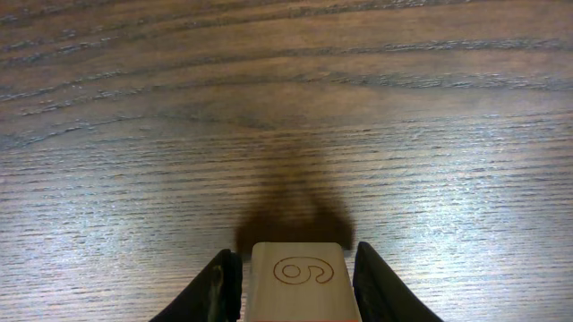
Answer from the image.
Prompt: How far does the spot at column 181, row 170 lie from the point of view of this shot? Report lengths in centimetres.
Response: 8.8 centimeters

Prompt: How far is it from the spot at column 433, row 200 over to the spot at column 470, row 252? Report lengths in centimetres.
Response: 2.8 centimeters

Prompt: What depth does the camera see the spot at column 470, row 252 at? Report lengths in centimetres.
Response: 10.2 centimeters

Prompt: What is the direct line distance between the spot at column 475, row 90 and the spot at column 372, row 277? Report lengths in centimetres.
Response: 5.9 centimeters

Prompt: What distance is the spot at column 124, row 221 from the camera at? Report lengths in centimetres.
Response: 9.5 centimeters

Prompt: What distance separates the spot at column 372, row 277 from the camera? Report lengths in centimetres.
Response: 7.8 centimeters

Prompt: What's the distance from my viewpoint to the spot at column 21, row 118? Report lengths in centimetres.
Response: 8.1 centimeters

